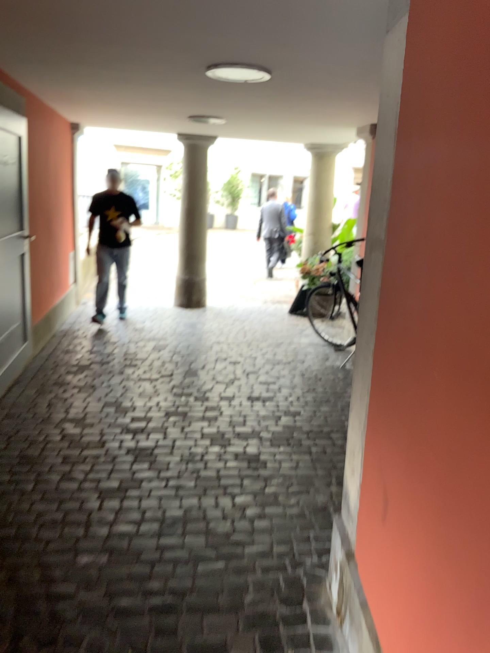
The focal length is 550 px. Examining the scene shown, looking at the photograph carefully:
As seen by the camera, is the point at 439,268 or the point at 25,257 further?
the point at 25,257

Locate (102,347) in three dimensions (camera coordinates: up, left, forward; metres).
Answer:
(-0.25, 1.26, 4.87)

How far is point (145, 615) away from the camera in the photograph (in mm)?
1803

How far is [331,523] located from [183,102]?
3.38m

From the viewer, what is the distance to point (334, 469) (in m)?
2.89

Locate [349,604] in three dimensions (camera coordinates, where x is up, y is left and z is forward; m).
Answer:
(-0.93, -0.35, 1.79)

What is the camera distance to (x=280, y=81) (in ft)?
10.7

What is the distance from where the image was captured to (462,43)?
0.99 metres

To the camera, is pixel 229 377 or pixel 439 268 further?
pixel 229 377

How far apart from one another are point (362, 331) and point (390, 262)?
0.40 metres

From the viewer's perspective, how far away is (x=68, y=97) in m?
4.41

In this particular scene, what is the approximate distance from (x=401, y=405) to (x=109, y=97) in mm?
3825

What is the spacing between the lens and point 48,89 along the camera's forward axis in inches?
161

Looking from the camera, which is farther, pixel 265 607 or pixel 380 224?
pixel 265 607

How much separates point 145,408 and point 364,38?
2495 mm

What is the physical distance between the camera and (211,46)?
8.46 ft

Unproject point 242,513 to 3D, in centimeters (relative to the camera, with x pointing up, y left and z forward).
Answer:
(-87, 1, 246)

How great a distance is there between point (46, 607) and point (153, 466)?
1.05 metres

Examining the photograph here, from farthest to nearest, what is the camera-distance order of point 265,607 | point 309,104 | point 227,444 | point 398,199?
1. point 309,104
2. point 227,444
3. point 265,607
4. point 398,199

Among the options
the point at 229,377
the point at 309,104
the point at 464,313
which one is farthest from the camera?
the point at 229,377

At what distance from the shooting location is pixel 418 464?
1.15 meters

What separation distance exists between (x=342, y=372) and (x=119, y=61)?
283 centimetres

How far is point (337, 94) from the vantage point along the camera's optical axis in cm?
348
